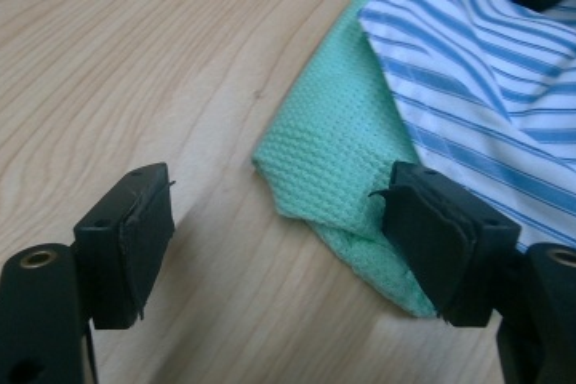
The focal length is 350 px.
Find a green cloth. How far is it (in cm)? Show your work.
Pixel: (332, 160)
Opposite edges: (274, 196), (414, 152)
Size in pixels = √((414 - 274)² + (196 - 152)²) = 147 px
Actual size ≈ 4.3 cm
Depth = focal length × actual size / size in pixels = 350 × 4.3 / 147 = 10.2 cm
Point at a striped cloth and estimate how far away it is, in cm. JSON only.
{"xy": [492, 96], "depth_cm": 10.9}
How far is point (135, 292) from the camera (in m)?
0.070
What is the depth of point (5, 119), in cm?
12.4
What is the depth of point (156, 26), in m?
0.145
